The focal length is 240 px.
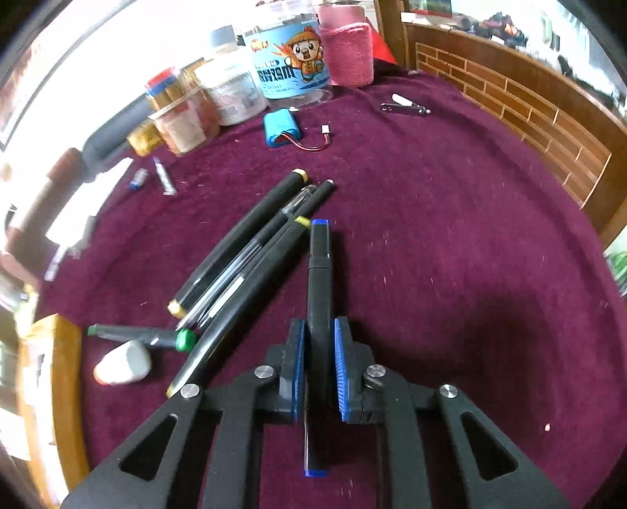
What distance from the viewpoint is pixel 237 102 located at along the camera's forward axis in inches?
10.51

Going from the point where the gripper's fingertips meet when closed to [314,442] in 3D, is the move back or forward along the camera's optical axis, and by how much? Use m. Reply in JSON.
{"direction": "back", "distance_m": 0.040}

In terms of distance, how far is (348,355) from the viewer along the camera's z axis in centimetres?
9.1

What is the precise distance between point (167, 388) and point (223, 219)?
144 mm

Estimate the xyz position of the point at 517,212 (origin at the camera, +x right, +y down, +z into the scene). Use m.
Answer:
(0.165, -0.043, 0.141)

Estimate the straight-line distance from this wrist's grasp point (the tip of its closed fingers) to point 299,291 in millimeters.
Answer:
30

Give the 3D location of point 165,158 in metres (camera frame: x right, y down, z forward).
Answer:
(-0.238, -0.170, 0.301)

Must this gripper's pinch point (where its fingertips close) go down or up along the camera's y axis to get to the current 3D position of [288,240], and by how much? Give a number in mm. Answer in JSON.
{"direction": "up", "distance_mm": 52}

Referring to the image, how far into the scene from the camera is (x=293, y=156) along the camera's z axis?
0.220m

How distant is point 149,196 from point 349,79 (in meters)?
0.325

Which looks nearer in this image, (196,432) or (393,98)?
(196,432)

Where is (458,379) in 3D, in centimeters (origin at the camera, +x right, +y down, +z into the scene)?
(7.7, 6.2, 10.2)

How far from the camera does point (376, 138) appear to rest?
0.693 feet

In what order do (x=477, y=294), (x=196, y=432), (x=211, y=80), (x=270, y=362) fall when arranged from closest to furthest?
(x=196, y=432) < (x=270, y=362) < (x=477, y=294) < (x=211, y=80)

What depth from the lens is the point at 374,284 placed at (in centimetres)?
14.0

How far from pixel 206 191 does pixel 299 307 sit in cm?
16.7

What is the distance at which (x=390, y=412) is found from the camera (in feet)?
0.197

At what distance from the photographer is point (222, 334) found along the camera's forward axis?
0.130m

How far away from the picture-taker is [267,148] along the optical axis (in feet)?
0.781

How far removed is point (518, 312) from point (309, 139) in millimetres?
244

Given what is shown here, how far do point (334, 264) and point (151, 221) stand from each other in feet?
0.712

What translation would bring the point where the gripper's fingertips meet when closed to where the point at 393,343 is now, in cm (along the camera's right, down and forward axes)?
(4.1, 0.6, -0.8)

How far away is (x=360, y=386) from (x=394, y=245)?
0.327ft

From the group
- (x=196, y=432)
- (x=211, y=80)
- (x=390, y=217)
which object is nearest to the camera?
(x=196, y=432)

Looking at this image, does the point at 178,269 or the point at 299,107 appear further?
the point at 299,107

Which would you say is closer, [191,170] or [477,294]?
[477,294]

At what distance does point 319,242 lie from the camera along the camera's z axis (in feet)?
0.480
